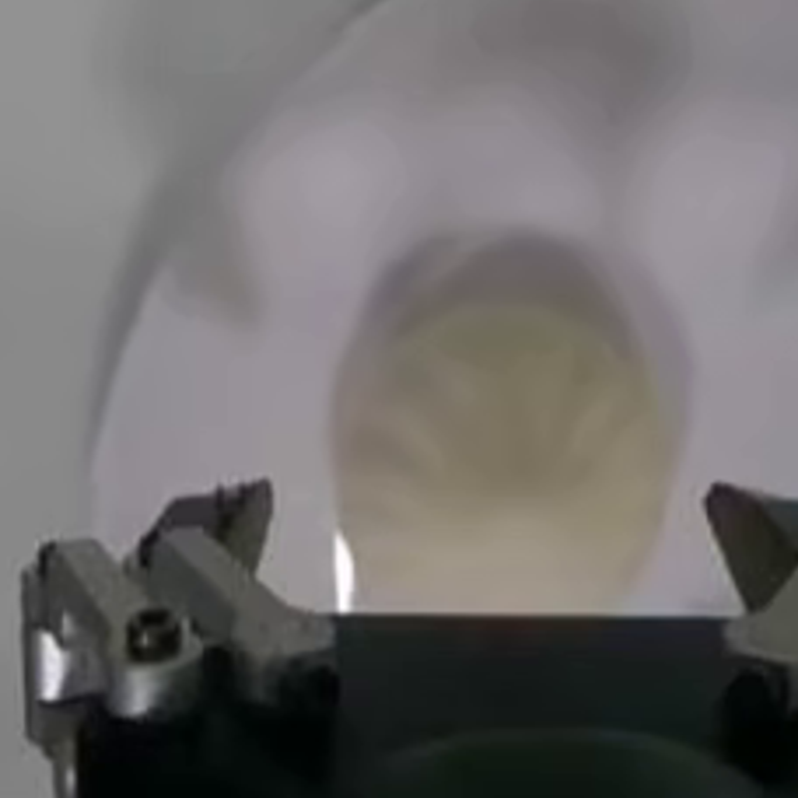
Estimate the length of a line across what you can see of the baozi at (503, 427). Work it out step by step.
Real size ≈ 8.7 cm
Opposite edges: (334, 427), (677, 427)
Size in pixels = 677 - 334 = 343 px
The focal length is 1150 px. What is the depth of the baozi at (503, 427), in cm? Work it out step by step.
Distance from the camera = focal length * real size / size in pixels = 1150 * 8.7 / 343 = 29.2 cm
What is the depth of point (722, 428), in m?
0.293
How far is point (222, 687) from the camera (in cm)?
14.6
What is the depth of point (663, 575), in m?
0.291
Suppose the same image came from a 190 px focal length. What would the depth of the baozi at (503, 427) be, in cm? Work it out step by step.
Distance from the camera = focal length * real size / size in pixels = 190 * 8.7 / 343 = 4.8 cm
